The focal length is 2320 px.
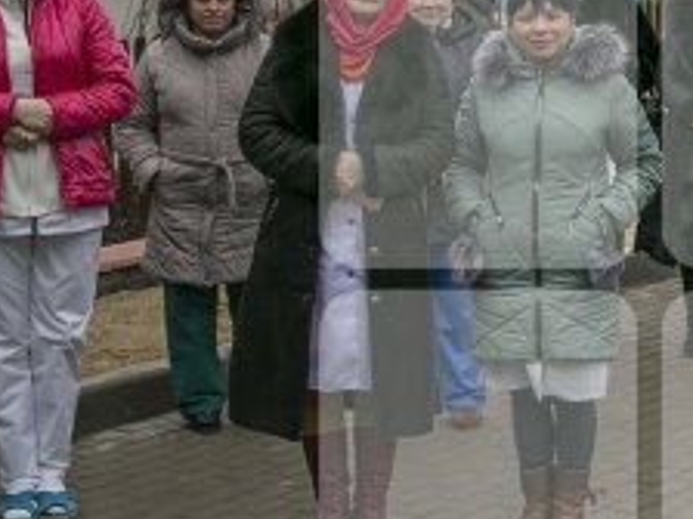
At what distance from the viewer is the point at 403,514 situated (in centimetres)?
781

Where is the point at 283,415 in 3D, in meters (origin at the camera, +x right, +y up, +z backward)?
(-0.19, -0.46, -6.97)

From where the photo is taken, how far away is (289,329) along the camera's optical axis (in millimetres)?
6922

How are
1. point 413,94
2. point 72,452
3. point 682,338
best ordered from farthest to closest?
point 682,338 > point 72,452 > point 413,94

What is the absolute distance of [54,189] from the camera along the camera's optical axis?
7.76 metres

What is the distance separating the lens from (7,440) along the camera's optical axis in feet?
25.6

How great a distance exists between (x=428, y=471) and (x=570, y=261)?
1.73 meters

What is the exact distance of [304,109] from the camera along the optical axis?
689cm

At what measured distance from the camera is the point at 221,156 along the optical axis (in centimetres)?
883

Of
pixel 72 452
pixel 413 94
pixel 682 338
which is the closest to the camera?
pixel 413 94

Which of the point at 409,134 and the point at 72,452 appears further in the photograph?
the point at 72,452

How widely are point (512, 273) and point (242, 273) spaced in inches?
81.1

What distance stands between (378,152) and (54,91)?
143cm

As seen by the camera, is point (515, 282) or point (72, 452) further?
point (72, 452)

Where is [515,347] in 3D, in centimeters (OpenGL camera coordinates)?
(50, -26, -697)

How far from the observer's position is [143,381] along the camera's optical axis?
9477 mm

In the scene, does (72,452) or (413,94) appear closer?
(413,94)

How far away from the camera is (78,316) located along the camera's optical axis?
789 cm

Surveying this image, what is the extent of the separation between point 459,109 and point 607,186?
0.55 m

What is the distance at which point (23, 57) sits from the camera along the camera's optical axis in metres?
7.70

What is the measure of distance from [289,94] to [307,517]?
1.65 metres

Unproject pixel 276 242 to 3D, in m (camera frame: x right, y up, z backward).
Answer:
(-0.20, 0.05, -6.97)

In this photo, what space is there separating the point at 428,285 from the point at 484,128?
51 cm
